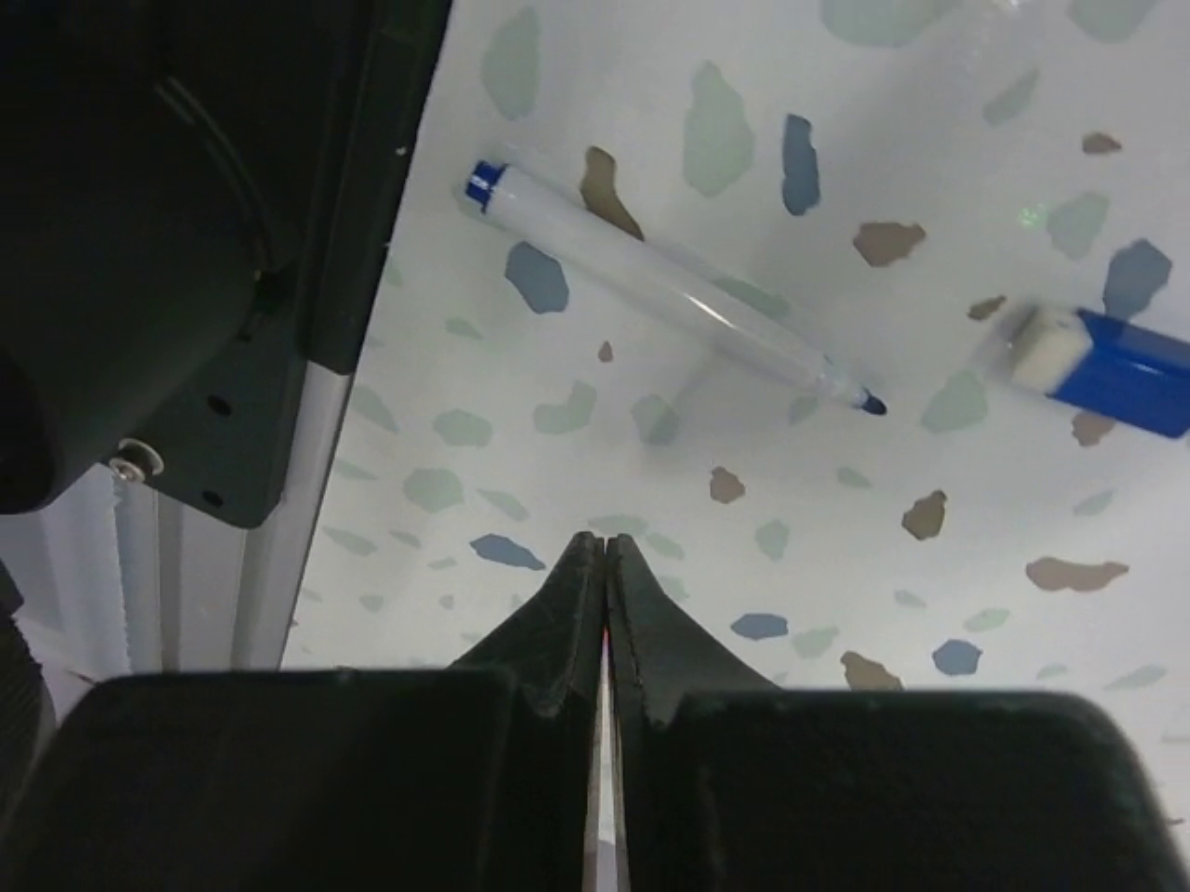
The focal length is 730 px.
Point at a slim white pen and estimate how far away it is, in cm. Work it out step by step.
Pixel: (523, 205)
Opposite edges: (473, 177), (879, 415)
Span in the image = √((879 - 473)² + (415 - 177)²) = 471 px
Real span ≈ 9.0 cm
Depth = focal length × real span / span in the image = 730 × 9.0 / 471 = 13.9 cm
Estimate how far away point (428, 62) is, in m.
0.122
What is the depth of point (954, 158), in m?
0.113
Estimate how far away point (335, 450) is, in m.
0.196
